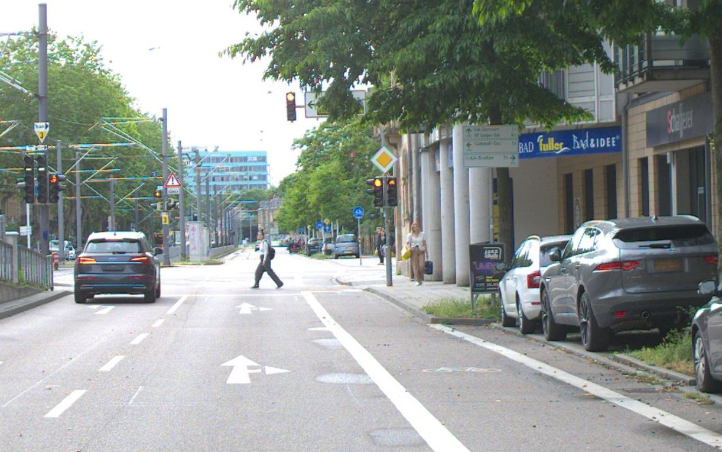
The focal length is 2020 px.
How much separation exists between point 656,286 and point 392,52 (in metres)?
11.1

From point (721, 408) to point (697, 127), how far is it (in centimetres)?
2430

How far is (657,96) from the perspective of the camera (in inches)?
1858

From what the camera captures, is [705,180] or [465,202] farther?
[465,202]

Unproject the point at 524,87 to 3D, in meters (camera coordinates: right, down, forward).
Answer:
(3.05, -2.56, 38.04)

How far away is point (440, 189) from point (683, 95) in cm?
1647

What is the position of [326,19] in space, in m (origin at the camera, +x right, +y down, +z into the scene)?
(-0.60, -3.55, 35.21)

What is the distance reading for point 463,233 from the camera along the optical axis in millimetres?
55783

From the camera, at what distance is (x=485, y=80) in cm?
3700

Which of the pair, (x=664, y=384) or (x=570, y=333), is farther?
(x=570, y=333)

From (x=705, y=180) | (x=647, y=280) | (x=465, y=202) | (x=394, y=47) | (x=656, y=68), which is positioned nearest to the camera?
(x=647, y=280)

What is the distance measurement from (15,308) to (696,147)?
1478cm

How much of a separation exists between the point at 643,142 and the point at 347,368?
26150 millimetres

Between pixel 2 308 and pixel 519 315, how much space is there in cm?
979

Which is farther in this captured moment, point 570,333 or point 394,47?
point 394,47

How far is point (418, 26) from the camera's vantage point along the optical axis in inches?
1362

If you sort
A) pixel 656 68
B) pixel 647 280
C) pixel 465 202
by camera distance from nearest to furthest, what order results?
pixel 647 280, pixel 656 68, pixel 465 202

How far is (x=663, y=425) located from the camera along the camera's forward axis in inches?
644

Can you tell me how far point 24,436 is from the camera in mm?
15065

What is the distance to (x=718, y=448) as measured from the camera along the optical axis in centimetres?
1462

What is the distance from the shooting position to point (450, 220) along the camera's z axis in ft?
195

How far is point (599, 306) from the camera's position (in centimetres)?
2623

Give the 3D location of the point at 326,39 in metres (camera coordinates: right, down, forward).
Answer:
(-0.62, -3.30, 36.24)
